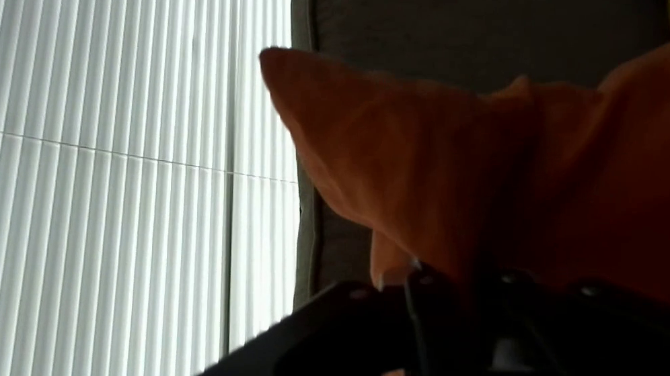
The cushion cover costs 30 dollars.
<question>Tell me how far it is between the orange pillow at x=560, y=171 and the spot at x=101, y=82. Give it in inches. Just the number.</question>
<answer>25.6</answer>
<question>Does the camera see the spot at x=616, y=267 from a shorter distance than the spot at x=242, y=230?</question>
<answer>Yes</answer>
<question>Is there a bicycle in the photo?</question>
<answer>No, there is no bicycle in view.</answer>
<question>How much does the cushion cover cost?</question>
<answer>The cushion cover costs 30 dollars.</answer>
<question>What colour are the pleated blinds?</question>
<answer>White or pale grey</answer>
<question>Farther one, the orange pillow at x=560, y=171 or the spot at x=147, y=260?</question>
<answer>spot at x=147, y=260</answer>
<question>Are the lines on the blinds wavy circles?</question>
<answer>No, they are straight pleats</answer>
